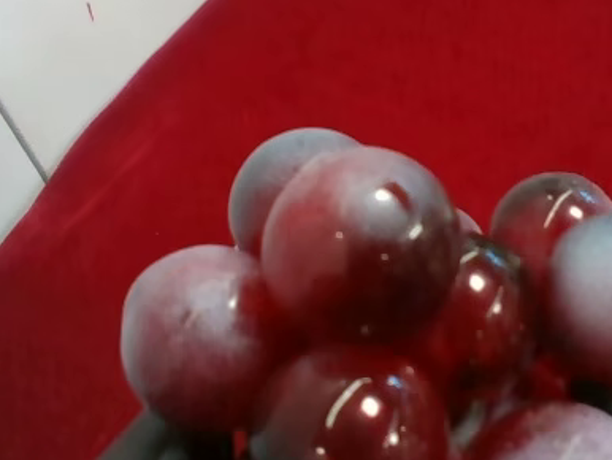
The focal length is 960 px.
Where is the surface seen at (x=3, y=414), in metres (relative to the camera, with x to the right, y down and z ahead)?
(-0.131, 0.081, 0.439)

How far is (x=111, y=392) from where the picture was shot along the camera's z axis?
0.435 m

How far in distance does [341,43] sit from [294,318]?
18.30 inches

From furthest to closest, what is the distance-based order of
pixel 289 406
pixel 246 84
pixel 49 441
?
pixel 246 84 > pixel 49 441 > pixel 289 406

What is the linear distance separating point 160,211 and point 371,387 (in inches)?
16.31

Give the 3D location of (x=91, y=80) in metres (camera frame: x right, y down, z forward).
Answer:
(-0.114, -0.080, 0.527)

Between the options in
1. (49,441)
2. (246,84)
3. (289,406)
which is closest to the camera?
(289,406)

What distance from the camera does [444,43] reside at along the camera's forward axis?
1.731 ft

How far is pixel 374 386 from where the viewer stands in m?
0.087

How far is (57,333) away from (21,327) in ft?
0.062

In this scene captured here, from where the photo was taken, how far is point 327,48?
54.2cm

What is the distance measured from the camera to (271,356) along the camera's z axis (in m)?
0.094

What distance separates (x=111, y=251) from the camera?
19.00 inches

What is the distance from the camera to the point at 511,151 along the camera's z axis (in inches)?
18.61

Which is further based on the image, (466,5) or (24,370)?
(466,5)

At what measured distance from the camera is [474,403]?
0.314ft

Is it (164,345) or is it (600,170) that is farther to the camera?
(600,170)

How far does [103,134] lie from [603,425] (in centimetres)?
46.8

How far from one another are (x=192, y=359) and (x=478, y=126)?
0.412 m

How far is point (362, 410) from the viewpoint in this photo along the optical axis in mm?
85

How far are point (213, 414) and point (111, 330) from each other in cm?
37.2

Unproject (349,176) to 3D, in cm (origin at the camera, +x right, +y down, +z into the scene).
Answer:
(0.4, -0.5, 9.3)

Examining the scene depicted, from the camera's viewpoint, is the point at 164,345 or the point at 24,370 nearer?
the point at 164,345
